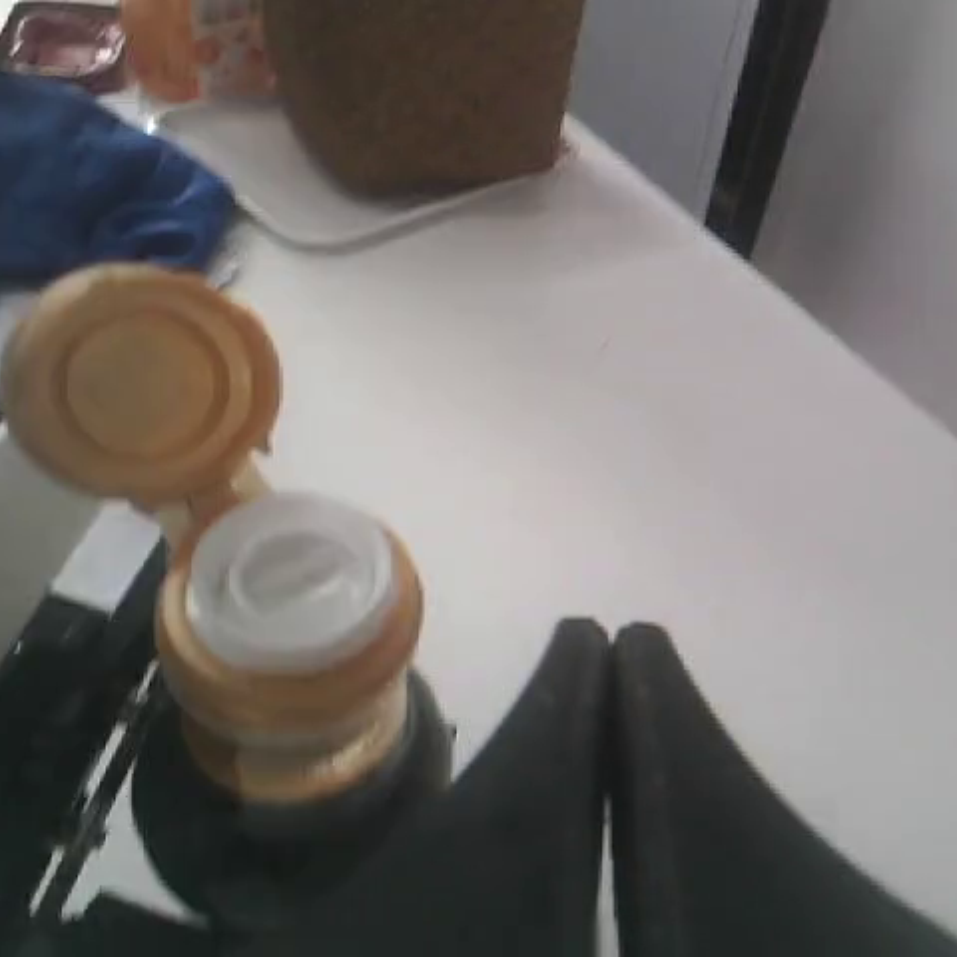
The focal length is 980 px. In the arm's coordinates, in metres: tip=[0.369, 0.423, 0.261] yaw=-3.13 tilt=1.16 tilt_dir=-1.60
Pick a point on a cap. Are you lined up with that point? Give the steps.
Cap: at (140, 377)
Spot straight below the gripper: below the picture
Gap right in the picture: about -0.072 m
Gap up in the picture: about 0.054 m
Picture right, in the arm's axes = (cos(yaw), sin(yaw)) = (cos(-3.13), sin(-3.13)) = (-1.000, -0.012)
Picture up, in the arm's axes = (-sin(yaw), cos(yaw)) = (0.012, -1.000)
Move = gap right * picture right + gap up * picture up = -0.072 * (-1.000, -0.012) + 0.054 * (0.012, -1.000) = (0.073, -0.053) m
Target = tip + move = (0.369, 0.423) + (0.073, -0.053) = (0.442, 0.370) m
Distance to move = sqrt(0.073^2 + (-0.053)^2) = 0.090 m
Lined up (within 0.02 m)? 0.090 >= 0.02, so no
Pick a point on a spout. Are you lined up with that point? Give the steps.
Spout: at (288, 579)
Spot straight below the gripper: below the picture
Gap right in the picture: about -0.049 m
Gap up in the picture: about 0.034 m
Picture right, in the arm's axes = (cos(yaw), sin(yaw)) = (cos(-3.13), sin(-3.13)) = (-1.000, -0.012)
Picture up, in the arm's axes = (-sin(yaw), cos(yaw)) = (0.012, -1.000)
Move = gap right * picture right + gap up * picture up = -0.049 * (-1.000, -0.012) + 0.034 * (0.012, -1.000) = (0.049, -0.033) m
Target = tip + move = (0.369, 0.423) + (0.049, -0.033) = (0.418, 0.390) m
Distance to move = sqrt(0.049^2 + (-0.033)^2) = 0.059 m
Lined up (within 0.02 m)? 0.059 >= 0.02, so no
